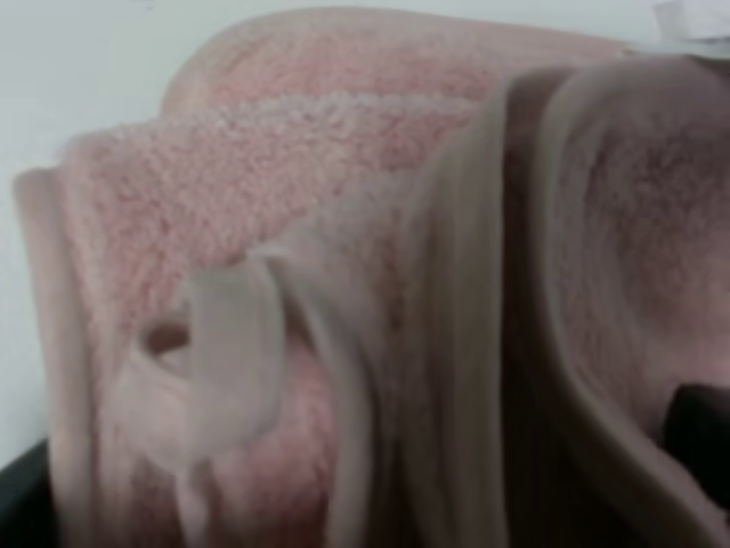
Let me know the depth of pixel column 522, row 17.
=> 14.3 centimetres
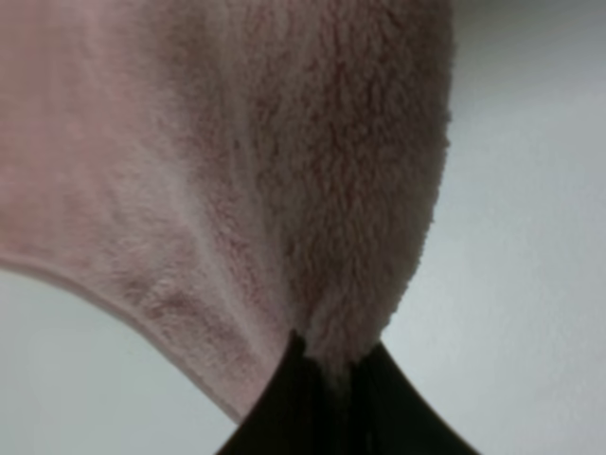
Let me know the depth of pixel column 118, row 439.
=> 29.2 centimetres
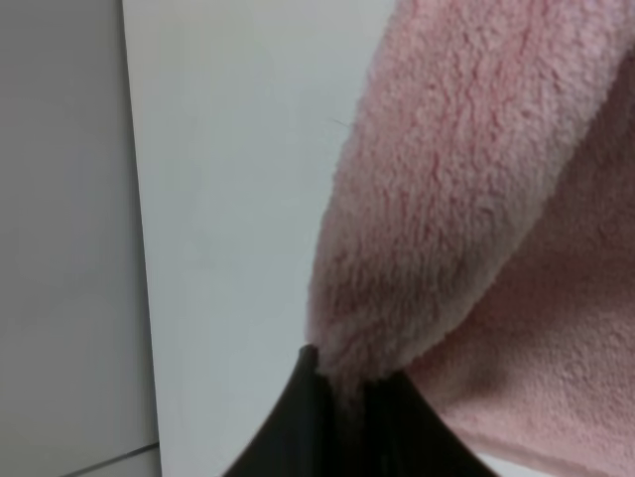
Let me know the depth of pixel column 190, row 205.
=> 37.4 centimetres
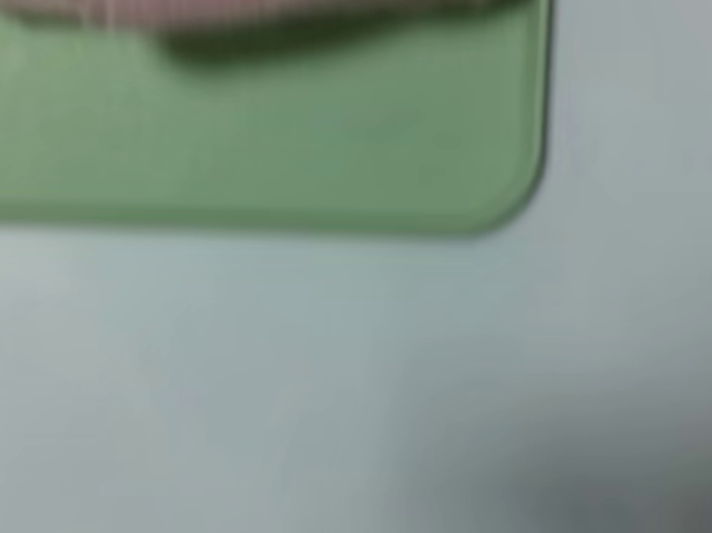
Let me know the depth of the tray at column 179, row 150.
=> 38.1 centimetres
